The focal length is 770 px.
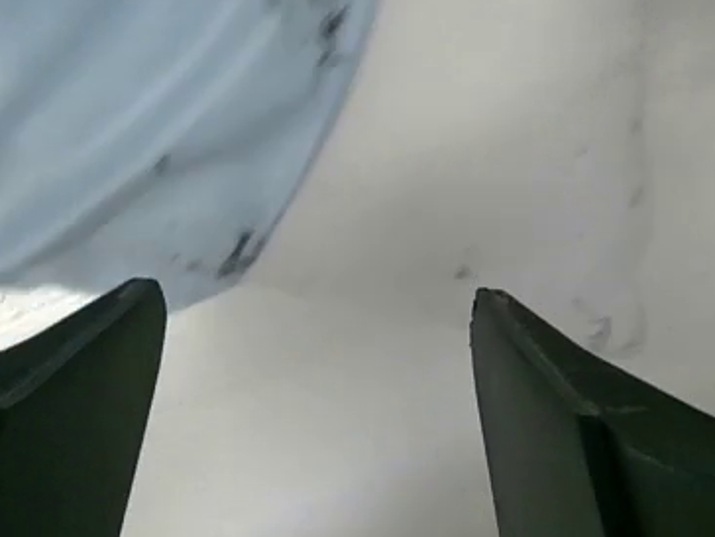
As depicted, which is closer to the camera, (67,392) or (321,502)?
(67,392)

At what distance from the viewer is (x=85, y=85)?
407mm

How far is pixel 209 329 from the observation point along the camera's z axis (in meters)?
0.421

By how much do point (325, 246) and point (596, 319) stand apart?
16.4cm

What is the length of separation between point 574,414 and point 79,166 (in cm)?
37.1

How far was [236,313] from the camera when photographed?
423 millimetres

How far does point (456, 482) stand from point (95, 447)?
13.99 inches

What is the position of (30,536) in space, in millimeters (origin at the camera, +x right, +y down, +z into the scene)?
(-38, 31, 92)

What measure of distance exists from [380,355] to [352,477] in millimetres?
68

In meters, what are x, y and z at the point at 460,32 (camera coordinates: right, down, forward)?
(0.059, -0.136, 0.438)

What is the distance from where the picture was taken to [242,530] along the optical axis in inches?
16.79

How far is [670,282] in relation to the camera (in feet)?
1.510

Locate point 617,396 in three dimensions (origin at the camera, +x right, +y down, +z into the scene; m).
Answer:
(0.031, 0.015, 0.092)

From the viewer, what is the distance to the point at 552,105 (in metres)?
0.448

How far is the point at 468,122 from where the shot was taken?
1.443 feet

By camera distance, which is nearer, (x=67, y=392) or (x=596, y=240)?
(x=67, y=392)

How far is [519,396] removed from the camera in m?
0.112

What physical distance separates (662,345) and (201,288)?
0.885ft

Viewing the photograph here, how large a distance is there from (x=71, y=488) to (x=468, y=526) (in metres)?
0.373

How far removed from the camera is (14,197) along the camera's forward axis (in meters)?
0.403
